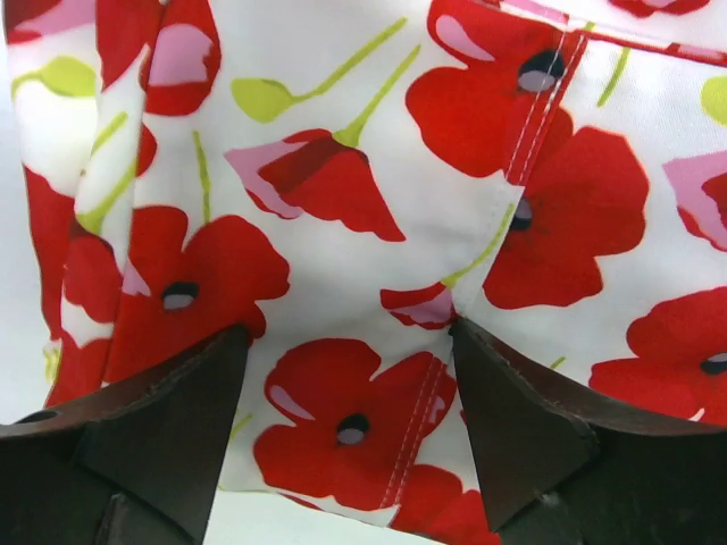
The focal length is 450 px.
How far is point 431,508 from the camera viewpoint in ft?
0.55

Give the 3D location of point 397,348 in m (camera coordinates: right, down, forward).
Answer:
(0.010, 0.024, 0.147)

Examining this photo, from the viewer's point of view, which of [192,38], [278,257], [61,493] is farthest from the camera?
[278,257]

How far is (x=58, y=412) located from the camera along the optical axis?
7.8 centimetres

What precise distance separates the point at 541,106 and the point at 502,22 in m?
0.02

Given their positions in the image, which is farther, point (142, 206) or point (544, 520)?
point (142, 206)

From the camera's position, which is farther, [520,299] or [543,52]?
[520,299]

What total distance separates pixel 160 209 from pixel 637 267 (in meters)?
0.14

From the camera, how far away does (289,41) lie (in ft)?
0.37

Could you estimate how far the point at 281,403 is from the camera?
0.15 metres

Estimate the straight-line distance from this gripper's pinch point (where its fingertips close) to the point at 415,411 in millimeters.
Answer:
36

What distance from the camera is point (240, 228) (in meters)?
0.13

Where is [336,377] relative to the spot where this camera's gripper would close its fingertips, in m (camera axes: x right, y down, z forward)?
(-0.005, 0.015, 0.003)

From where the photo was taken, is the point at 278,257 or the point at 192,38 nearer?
the point at 192,38

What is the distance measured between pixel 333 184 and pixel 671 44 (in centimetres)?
9.5

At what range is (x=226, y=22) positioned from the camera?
0.368 ft

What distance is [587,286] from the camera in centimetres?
13.9

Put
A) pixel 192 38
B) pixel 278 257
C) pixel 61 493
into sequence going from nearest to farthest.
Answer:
pixel 61 493
pixel 192 38
pixel 278 257

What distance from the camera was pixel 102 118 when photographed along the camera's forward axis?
0.393 feet

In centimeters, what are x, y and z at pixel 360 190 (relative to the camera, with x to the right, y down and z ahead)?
(-0.1, -2.4, 12.8)

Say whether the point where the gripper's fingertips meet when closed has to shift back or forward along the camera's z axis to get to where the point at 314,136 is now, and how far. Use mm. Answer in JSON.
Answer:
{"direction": "back", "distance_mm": 26}

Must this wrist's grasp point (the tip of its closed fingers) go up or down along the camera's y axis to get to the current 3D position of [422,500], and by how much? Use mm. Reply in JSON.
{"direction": "down", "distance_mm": 65}

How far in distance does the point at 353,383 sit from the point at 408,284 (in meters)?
0.04

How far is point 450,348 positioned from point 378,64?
0.09 metres

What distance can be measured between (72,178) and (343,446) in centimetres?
12.3

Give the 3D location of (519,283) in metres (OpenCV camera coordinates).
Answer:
(0.048, 0.002, 0.139)

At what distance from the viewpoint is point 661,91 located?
0.12m
